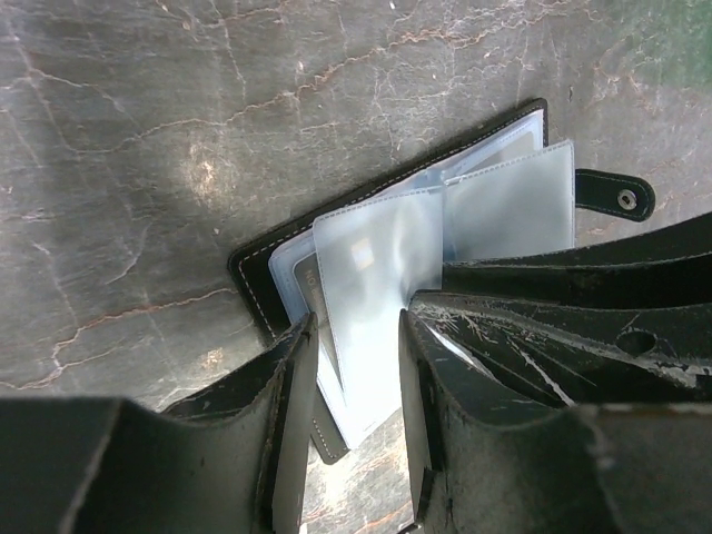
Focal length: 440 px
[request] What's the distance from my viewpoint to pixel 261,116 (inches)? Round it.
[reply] 5in
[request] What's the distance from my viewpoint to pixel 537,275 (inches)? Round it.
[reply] 6in
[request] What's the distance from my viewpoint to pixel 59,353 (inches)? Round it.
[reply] 5in
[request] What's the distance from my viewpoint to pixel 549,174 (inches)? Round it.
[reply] 7in
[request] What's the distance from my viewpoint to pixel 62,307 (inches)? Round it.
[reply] 4in
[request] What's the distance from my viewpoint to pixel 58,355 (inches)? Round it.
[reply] 5in
